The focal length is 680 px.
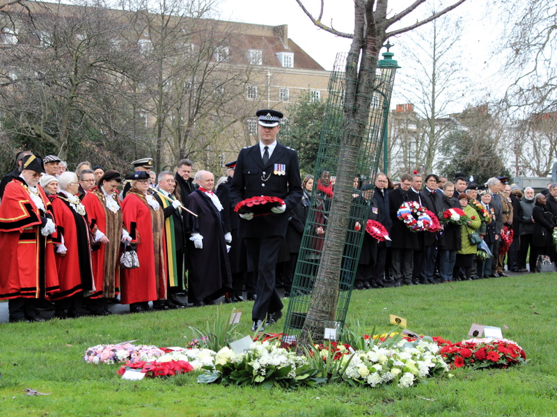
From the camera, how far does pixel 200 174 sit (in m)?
11.8

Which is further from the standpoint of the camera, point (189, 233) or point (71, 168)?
point (71, 168)

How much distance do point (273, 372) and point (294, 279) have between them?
1299 millimetres

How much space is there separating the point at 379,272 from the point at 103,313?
6.32 m

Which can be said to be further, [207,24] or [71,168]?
[207,24]

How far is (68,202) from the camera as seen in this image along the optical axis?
402 inches

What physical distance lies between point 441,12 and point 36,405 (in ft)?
15.6

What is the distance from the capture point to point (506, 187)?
18.1 m

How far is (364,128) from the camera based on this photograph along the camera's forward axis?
639 centimetres

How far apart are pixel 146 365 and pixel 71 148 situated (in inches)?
728

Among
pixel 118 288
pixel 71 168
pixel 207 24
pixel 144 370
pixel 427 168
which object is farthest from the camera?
pixel 427 168

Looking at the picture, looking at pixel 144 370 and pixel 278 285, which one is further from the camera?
pixel 278 285

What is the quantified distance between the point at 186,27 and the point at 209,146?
675 cm

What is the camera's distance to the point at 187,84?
34.9m

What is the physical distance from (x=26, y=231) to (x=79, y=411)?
17.1 feet

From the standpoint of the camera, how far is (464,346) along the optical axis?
6.42 m

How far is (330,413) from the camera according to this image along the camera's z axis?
4.74 metres

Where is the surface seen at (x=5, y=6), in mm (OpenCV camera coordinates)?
(-7225, -5361, 18000)

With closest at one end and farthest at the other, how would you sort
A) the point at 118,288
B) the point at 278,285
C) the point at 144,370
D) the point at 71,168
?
the point at 144,370, the point at 118,288, the point at 278,285, the point at 71,168

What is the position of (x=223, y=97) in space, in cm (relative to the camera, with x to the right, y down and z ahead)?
(-290, -581, 3553)

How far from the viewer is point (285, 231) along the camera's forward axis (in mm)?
8250

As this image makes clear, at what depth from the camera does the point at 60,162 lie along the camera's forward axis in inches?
443

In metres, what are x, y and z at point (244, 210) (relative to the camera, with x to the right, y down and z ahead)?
(-0.39, 0.03, 7.86)
